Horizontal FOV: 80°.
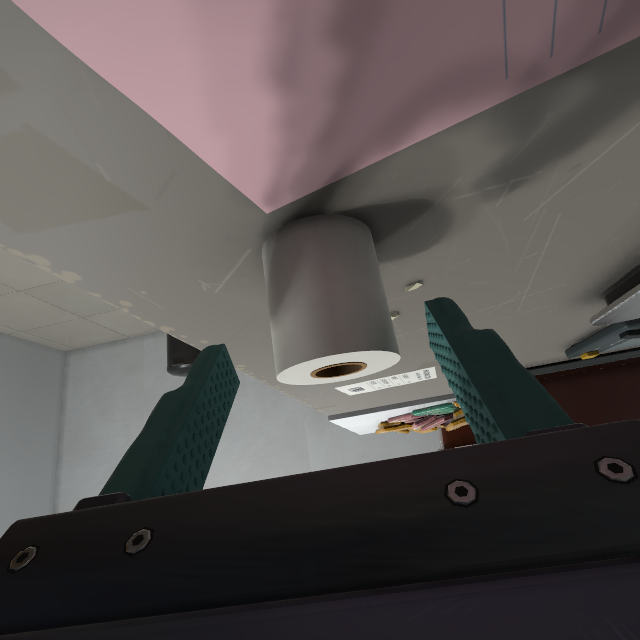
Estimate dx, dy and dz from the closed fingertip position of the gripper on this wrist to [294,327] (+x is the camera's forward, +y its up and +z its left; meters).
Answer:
(-0.003, 0.007, 0.013)

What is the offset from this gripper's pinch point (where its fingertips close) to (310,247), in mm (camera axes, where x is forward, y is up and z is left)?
(4, 39, 7)

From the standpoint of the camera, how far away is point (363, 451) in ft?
6.950

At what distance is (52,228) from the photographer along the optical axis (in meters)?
0.144

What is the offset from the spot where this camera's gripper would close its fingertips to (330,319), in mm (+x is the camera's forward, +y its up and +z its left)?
(-8, 10, -1)

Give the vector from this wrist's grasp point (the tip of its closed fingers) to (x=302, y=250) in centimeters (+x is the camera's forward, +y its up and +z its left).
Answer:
(0.4, 3.8, 1.0)

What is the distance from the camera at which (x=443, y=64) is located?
106mm

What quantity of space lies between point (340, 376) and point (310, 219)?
73 millimetres

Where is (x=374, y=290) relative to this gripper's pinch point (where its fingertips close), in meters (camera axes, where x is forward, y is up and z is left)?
(0.005, 0.022, -0.020)

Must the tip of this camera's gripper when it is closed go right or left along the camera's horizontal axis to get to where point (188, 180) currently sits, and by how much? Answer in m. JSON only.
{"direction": "left", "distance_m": 0.048}

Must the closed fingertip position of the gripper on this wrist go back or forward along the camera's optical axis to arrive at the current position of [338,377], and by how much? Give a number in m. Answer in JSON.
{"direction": "forward", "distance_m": 0.029}

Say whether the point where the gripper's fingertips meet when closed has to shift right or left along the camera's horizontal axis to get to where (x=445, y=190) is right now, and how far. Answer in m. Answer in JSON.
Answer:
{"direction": "right", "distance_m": 0.050}

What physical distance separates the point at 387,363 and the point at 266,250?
7.4cm

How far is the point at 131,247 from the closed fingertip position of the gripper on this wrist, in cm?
9.3

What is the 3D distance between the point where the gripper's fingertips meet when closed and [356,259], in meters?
0.037

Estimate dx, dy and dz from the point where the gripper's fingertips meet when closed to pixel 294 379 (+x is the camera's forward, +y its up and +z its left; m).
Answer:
(0.017, -0.017, 0.014)

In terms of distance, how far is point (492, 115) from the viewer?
0.412 ft

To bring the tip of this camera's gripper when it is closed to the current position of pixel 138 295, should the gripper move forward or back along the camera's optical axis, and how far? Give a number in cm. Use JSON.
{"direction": "forward", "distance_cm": 5.1}

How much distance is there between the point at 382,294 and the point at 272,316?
0.048m

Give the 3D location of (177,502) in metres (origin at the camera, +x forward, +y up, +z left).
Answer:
(0.066, -0.031, 0.025)
